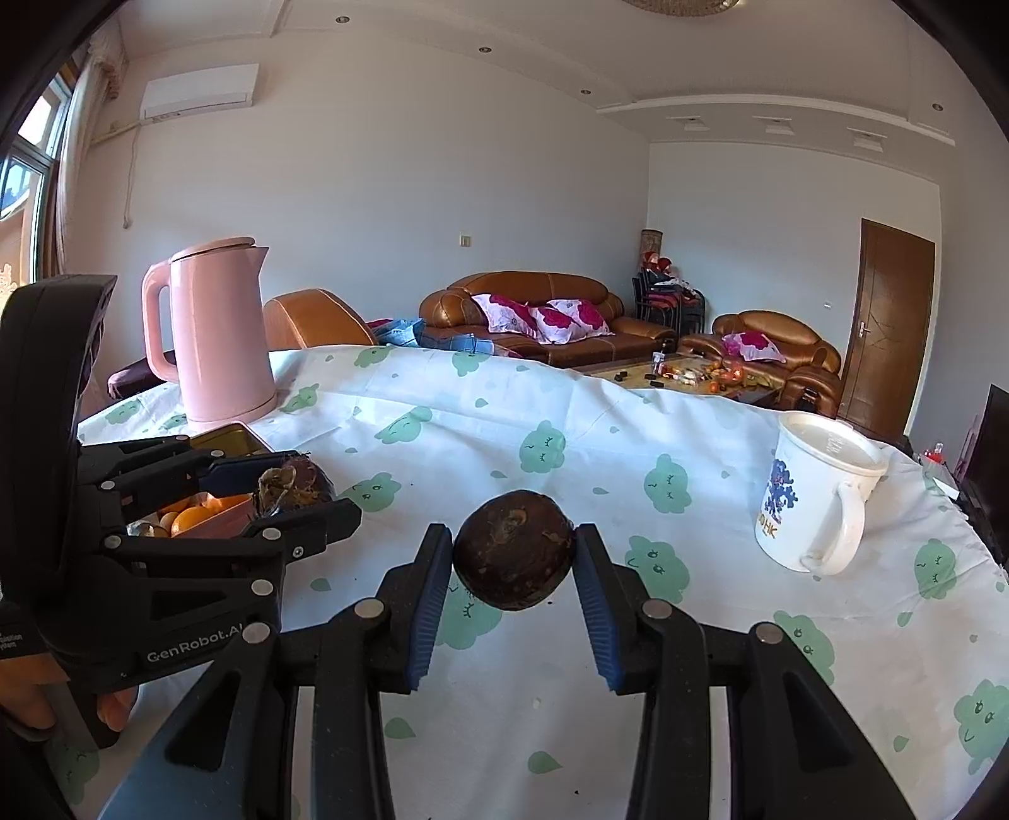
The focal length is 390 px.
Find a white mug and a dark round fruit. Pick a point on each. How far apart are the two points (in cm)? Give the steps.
White mug: pixel (825, 471), depth ≈ 18.6 cm
Dark round fruit: pixel (513, 550), depth ≈ 11.0 cm
Offset across the image ≈ 20.1 cm
Depth offset = 18.6 - 11.0 = 7.6 cm
Straight-line distance = √(offset across the image² + depth offset²) = √(20.1² + 7.6²) = 21.5 cm
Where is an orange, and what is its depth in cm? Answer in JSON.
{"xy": [190, 516], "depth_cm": 18.7}
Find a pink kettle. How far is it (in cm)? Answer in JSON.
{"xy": [222, 371], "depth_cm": 36.6}
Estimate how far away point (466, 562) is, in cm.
11.2
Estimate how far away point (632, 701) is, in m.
0.14
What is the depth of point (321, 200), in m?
1.98
